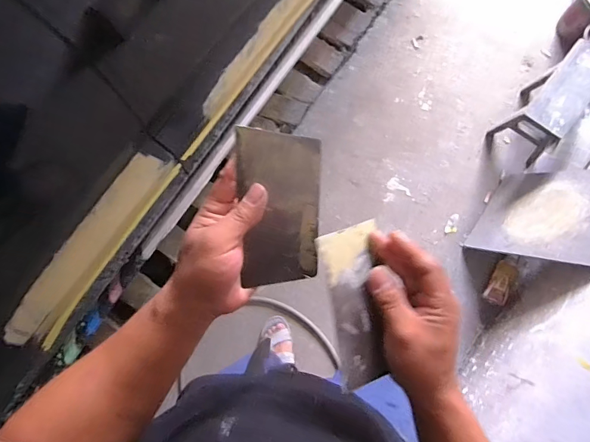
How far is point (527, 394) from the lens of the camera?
90.5cm

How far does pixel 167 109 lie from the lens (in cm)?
83.9

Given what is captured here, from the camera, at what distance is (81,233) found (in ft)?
2.574

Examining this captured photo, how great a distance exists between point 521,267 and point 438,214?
1.042 ft

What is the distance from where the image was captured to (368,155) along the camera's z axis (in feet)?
4.713

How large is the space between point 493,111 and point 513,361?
0.882m

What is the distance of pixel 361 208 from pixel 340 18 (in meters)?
0.812

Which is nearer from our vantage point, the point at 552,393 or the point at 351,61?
the point at 552,393

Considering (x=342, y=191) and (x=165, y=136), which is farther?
(x=342, y=191)

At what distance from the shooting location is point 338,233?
33.1 centimetres

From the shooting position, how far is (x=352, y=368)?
313mm

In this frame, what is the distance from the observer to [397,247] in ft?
1.079

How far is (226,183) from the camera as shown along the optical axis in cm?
30.8

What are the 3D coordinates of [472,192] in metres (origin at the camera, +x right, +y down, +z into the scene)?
(0.630, -0.103, 1.362)

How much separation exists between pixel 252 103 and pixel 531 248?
3.033 feet

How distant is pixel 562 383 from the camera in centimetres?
82.3

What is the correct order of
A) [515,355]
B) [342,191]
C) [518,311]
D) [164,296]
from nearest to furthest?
[164,296] → [515,355] → [518,311] → [342,191]

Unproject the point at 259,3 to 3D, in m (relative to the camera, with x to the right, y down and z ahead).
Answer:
(-0.084, -0.513, 0.907)

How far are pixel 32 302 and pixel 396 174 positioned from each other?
1.152 meters

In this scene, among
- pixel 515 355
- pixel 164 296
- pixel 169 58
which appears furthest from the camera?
pixel 515 355

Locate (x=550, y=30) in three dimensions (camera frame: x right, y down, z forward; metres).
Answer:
(1.018, -0.757, 1.526)

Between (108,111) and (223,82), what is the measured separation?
30.1cm

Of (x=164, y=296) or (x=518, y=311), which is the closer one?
(x=164, y=296)
